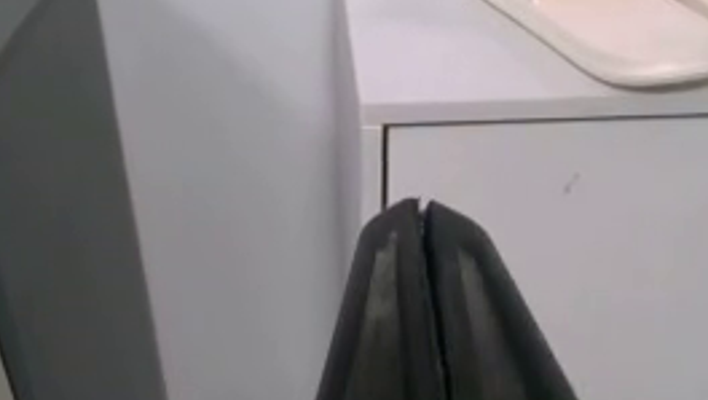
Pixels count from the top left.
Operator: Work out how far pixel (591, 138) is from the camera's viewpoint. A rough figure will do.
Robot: Depth: 43 centimeters.
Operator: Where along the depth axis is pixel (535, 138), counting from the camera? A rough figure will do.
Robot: Roughly 43 centimeters from the viewpoint.
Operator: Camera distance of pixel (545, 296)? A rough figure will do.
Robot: Its depth is about 49 centimeters.
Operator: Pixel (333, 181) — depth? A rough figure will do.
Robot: Maybe 81 centimeters.
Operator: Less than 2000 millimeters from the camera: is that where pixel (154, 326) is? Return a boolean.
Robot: true
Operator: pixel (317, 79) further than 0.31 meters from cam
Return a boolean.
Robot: true
